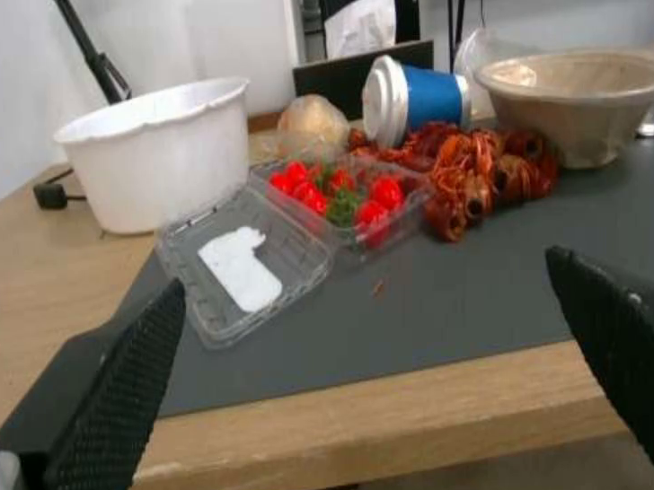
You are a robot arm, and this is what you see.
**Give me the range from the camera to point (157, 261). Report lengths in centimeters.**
42.2 centimeters

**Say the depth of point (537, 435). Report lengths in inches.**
8.9 inches

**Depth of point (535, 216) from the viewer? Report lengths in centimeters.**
36.8 centimeters

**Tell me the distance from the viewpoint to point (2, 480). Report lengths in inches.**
2.4 inches

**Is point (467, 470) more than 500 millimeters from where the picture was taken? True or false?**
true

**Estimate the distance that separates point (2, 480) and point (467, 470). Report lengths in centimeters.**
120.7 centimeters

